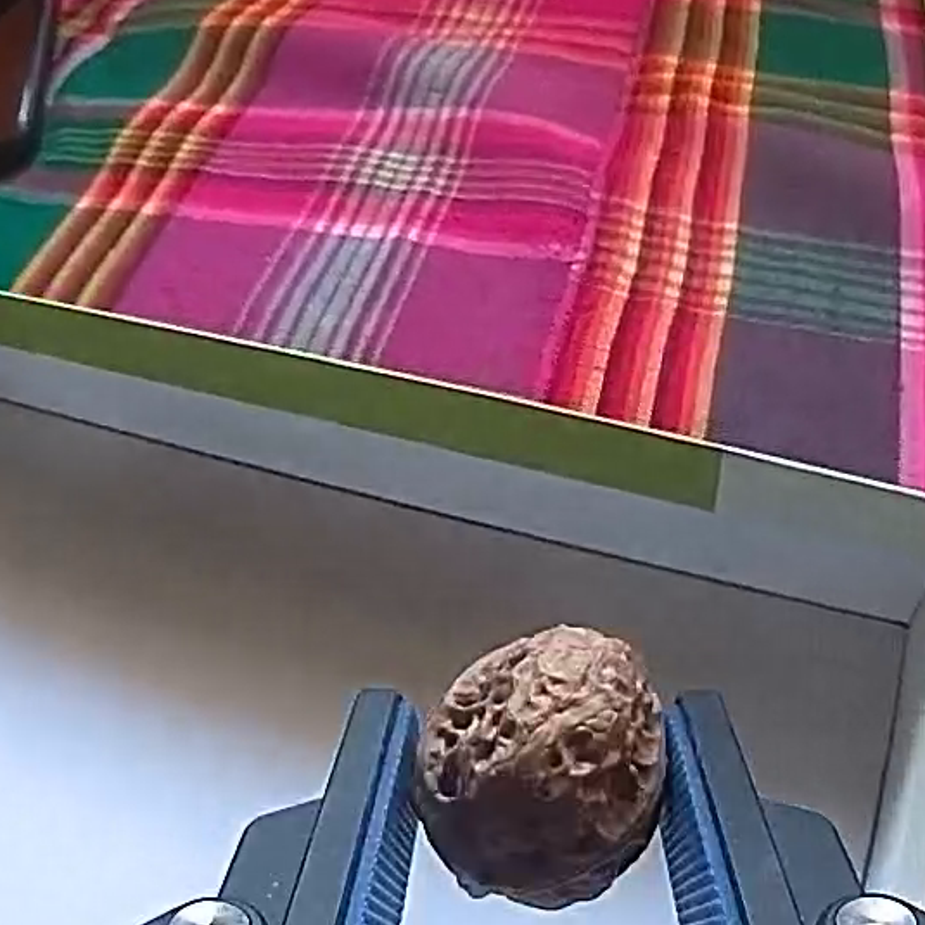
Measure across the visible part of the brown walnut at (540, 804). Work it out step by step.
Real size ≈ 3.0 cm
Edge pixels: (540, 630), (540, 908)
Size in pixels = 908 - 630 = 278 px
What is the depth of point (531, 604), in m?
0.172
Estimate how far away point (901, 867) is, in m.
0.124
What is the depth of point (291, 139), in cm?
25.2
